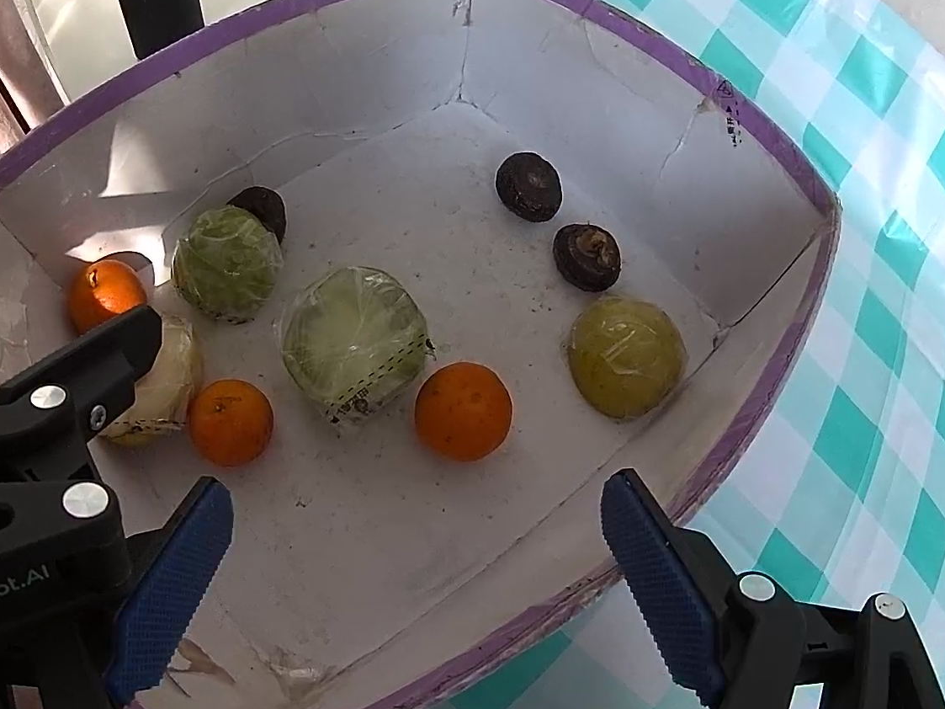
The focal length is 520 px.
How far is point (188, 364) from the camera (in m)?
0.21
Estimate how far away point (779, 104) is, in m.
0.32
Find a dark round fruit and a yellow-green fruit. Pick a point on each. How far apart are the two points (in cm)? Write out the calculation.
Dark round fruit: at (524, 183), depth: about 27.6 cm
Yellow-green fruit: at (627, 354), depth: about 22.6 cm
Difference in the image plane: about 10.1 cm
Depth difference = 27.6 - 22.6 = 5.0 cm
Total distance = sqrt(difference in the image plane^2 + depth difference^2) = sqrt(10.1^2 + 5.0^2) = 11.3 cm
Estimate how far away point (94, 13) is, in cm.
40.1
